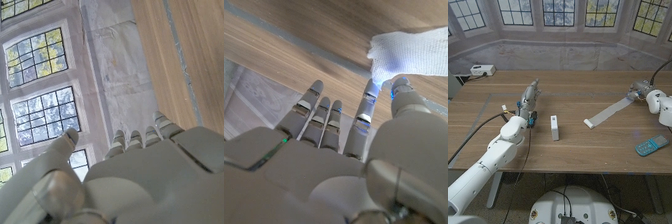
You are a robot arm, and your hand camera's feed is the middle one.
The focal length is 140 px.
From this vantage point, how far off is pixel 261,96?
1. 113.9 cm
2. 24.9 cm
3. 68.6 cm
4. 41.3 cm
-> 4.
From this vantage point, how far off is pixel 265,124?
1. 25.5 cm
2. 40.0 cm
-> 2.
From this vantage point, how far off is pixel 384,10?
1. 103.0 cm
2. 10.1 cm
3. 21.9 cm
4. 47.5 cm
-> 2.
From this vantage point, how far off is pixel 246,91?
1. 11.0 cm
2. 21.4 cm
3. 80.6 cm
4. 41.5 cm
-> 4.
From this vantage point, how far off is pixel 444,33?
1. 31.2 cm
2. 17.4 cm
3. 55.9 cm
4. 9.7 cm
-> 4.
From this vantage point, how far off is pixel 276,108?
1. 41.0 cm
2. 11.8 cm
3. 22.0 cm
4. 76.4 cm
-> 1.
